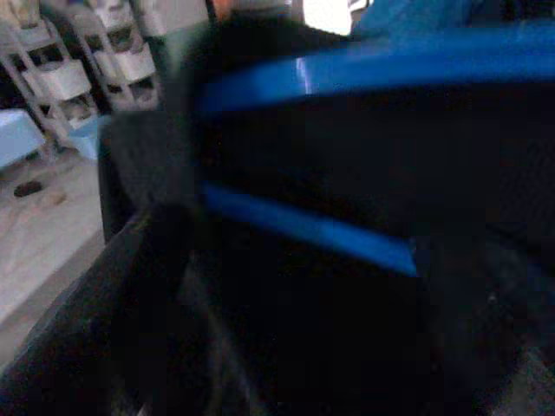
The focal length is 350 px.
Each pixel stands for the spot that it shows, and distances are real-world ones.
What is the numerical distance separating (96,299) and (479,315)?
0.071m

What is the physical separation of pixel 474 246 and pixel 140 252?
0.071 m

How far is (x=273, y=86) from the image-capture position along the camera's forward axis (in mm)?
89

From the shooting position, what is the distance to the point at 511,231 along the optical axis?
85 mm

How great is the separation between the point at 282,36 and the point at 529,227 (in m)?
0.073

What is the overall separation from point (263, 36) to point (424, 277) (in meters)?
0.071

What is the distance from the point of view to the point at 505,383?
0.061 m

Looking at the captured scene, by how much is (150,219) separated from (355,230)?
0.057 m

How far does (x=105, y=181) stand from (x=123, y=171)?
0.040 feet

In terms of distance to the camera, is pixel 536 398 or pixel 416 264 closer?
pixel 536 398

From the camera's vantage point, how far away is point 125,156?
0.115 metres

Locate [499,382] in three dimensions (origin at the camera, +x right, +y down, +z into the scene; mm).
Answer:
(38, 31, 61)

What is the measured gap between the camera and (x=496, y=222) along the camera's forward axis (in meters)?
0.087

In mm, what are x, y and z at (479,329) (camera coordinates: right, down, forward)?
(39, 24, 68)

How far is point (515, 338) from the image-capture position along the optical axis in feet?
0.198

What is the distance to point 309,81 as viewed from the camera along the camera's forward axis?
3.28 inches

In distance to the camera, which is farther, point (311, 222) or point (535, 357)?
point (311, 222)

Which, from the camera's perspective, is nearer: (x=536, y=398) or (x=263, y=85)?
(x=536, y=398)

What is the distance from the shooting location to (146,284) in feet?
0.227

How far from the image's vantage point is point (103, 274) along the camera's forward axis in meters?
0.064

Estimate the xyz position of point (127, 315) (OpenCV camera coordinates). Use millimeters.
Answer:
(-27, 19, 63)
